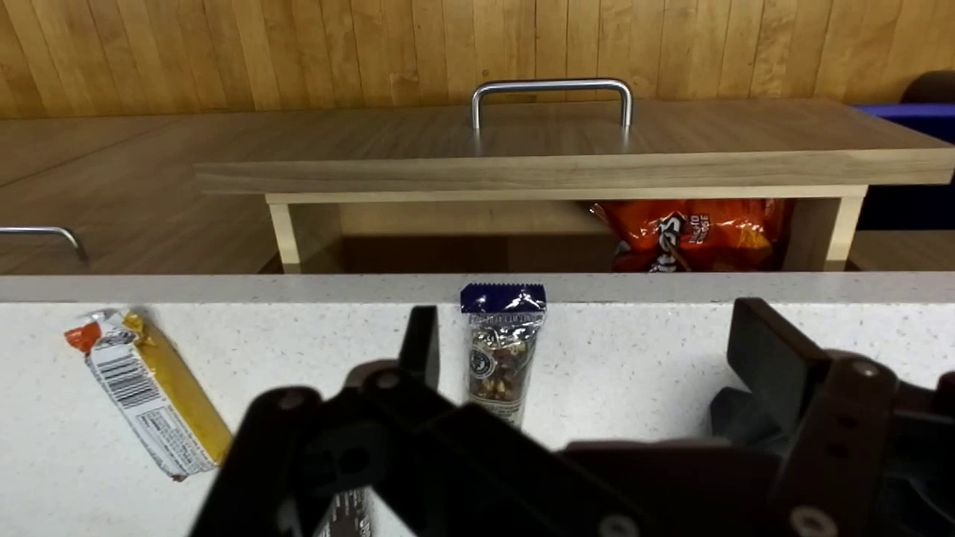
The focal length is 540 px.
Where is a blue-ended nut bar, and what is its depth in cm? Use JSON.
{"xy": [501, 366], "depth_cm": 29.7}
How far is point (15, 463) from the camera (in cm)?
38.8
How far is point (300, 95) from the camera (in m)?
1.11
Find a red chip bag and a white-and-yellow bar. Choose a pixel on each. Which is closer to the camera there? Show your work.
Red chip bag: at (694, 230), depth: about 37.2 cm
White-and-yellow bar: at (161, 406), depth: about 32.0 cm
Compare the depths: 32.0 < 37.2
Answer: white-and-yellow bar
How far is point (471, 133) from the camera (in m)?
0.36
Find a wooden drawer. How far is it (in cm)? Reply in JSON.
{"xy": [568, 172], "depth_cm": 31.2}
